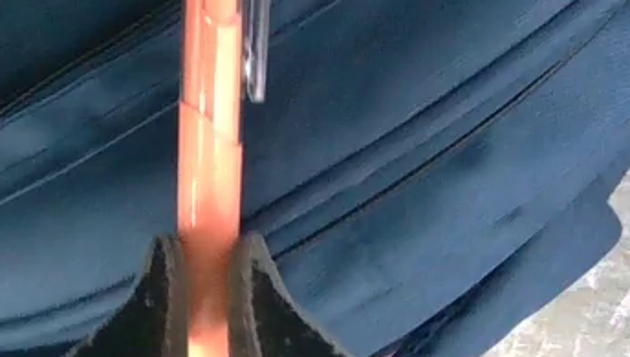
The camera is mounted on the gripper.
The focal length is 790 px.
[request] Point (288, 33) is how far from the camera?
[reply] It's roughly 16.0 centimetres from the lens.
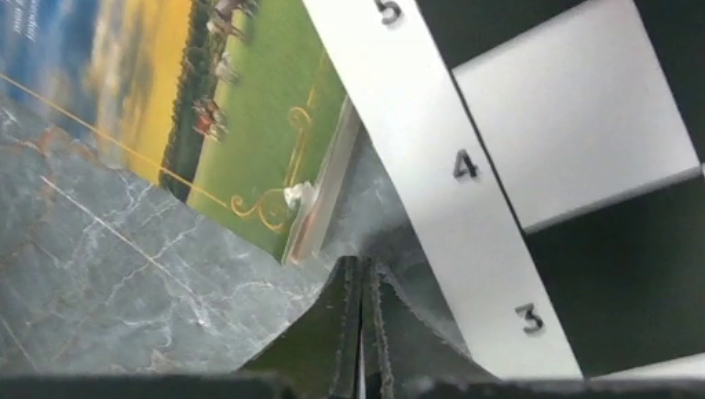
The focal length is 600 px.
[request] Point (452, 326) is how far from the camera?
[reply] It's roughly 14.5 centimetres from the lens.
